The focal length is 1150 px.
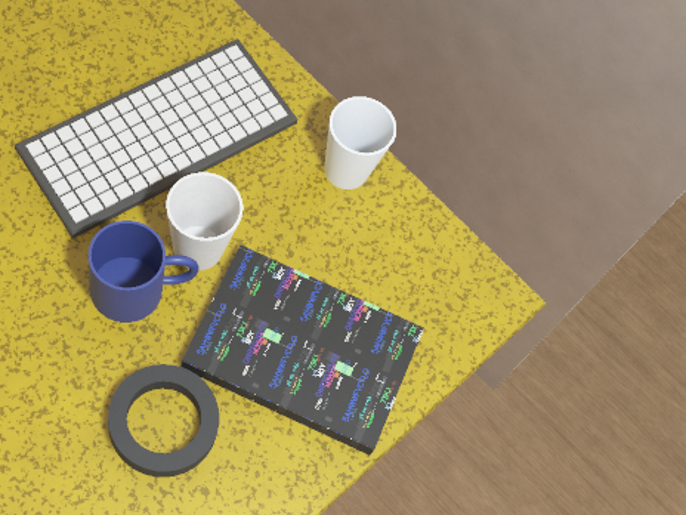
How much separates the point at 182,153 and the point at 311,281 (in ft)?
0.699

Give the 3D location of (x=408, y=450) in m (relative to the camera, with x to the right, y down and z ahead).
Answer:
(0.124, 0.366, 2.186)

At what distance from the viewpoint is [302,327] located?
1.227 metres

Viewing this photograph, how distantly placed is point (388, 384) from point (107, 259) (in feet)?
1.084

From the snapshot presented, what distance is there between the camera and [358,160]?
1.258 metres

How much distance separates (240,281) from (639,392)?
1318 mm

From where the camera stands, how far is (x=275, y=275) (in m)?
1.247

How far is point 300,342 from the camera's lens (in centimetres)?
122.0

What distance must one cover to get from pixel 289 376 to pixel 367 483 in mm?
993

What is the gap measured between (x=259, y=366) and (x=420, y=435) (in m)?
1.055

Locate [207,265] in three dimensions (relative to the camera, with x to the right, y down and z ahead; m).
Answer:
(-0.148, 0.009, 1.249)

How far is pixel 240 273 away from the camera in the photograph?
1.241m

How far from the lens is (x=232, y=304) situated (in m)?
1.224

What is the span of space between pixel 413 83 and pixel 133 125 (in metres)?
0.650

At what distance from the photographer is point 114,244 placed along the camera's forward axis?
1.209m

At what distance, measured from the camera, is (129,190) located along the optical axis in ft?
4.151

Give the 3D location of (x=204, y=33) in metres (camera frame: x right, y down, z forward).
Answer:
(-0.168, -0.273, 1.392)

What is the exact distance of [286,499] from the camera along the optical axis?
3.836 ft
